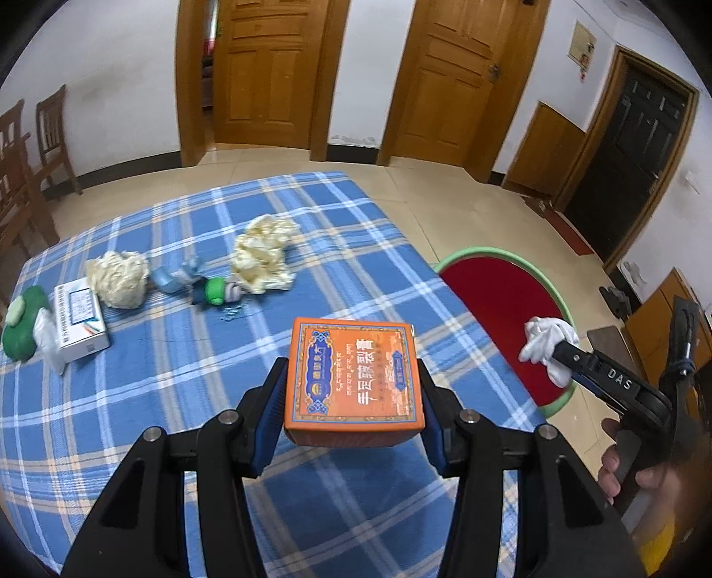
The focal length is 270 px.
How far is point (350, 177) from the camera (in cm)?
154.6
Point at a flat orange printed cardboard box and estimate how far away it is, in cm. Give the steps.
Pixel: (353, 378)
Opposite edges: (287, 380), (420, 387)
Apparent span = sqrt((420 - 287)^2 + (387 - 380)^2) = 133 px
Actual span ≈ 4.6 cm
Distance from the camera = focal length * actual span / apparent span = 270 * 4.6 / 133 = 9.3 cm
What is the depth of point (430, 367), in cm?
20.3
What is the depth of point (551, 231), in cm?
168.6
